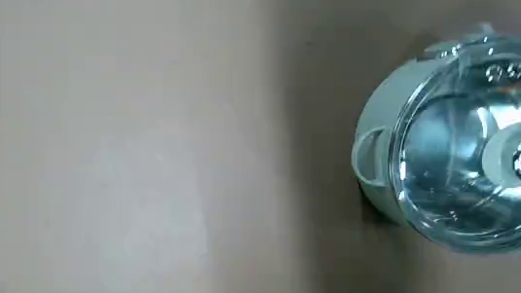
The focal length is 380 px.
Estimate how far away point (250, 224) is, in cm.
58.8
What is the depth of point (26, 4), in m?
0.526
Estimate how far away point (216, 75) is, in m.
0.540
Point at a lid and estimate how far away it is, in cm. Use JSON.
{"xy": [455, 159], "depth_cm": 51.4}
